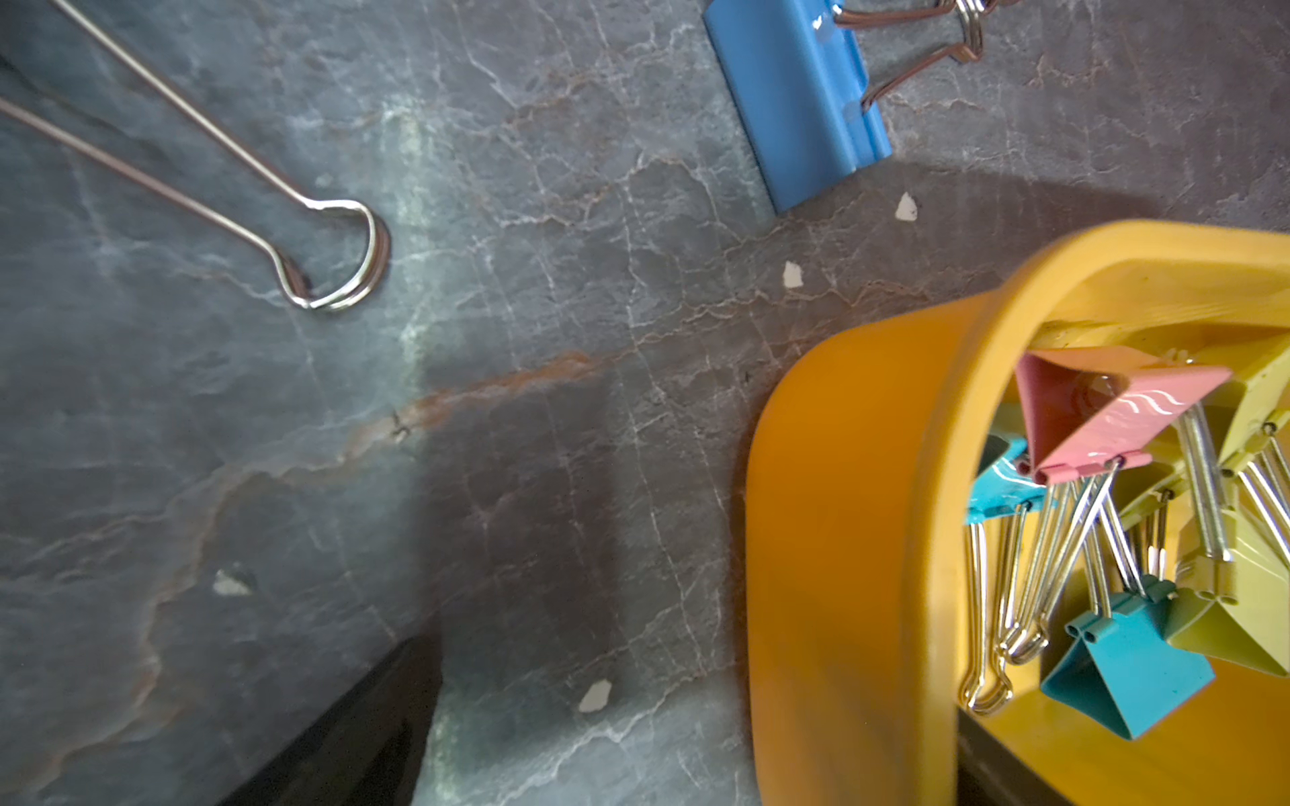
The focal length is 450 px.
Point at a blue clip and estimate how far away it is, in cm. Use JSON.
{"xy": [790, 60], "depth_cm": 10.8}
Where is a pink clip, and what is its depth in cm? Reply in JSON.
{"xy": [1104, 398], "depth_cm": 10.8}
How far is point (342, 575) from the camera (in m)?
0.092
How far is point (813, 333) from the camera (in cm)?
13.1
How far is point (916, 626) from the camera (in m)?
0.060
